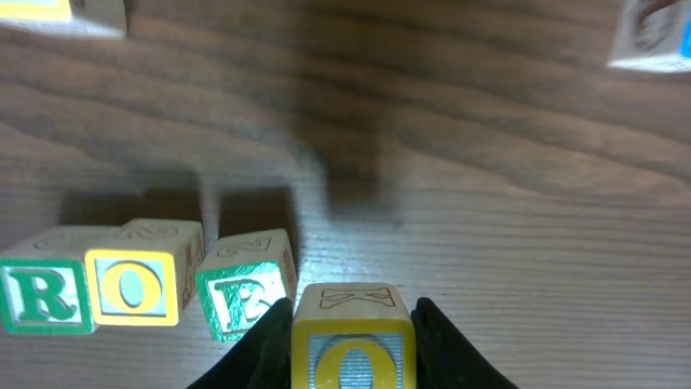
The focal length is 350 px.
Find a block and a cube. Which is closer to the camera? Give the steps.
Block: at (353, 331), depth ≈ 7.9 cm
Cube: at (145, 259), depth ≈ 11.9 cm
Comparison: 7.9 < 11.9
Answer: block
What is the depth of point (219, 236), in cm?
15.0
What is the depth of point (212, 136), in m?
0.14
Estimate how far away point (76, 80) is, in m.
0.13
